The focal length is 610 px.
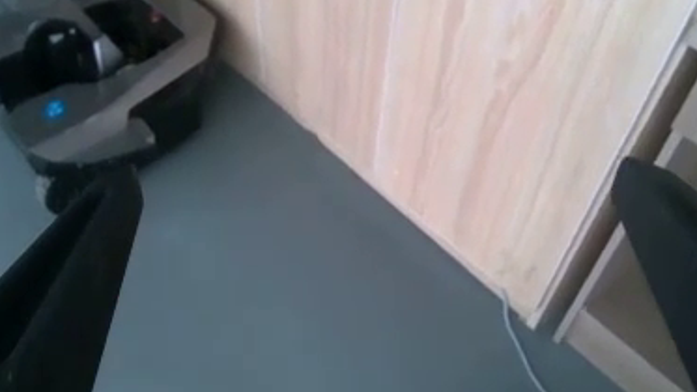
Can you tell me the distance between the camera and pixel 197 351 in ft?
3.61

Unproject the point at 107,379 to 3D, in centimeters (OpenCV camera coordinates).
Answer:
(-42.8, 32.7, 105.4)

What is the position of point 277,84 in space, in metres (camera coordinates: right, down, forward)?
(-0.165, -0.254, 1.407)

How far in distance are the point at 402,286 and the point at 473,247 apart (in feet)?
0.52

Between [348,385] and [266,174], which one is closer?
[348,385]

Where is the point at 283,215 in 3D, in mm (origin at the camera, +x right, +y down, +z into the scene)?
(-141, 44, 1301)

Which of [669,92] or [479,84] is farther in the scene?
[479,84]

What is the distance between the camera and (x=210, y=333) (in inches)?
44.27

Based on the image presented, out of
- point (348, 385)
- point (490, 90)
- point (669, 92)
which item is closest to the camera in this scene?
point (669, 92)

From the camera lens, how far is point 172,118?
52.00 inches

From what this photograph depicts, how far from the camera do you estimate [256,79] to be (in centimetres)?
146.5

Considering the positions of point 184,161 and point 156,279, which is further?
point 184,161

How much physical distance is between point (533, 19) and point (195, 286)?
0.77 meters

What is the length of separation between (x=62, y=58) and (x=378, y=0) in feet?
2.36

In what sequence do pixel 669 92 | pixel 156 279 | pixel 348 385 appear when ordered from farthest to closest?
pixel 156 279 → pixel 348 385 → pixel 669 92

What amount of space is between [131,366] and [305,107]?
0.65 m

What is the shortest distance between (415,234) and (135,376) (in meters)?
0.61

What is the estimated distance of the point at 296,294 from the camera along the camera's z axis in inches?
46.67

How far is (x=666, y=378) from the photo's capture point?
1.01 m

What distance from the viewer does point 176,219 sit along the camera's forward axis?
1281mm

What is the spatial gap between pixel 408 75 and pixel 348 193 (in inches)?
14.21

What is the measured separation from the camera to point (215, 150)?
4.620ft

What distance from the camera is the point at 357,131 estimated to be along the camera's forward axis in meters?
1.26
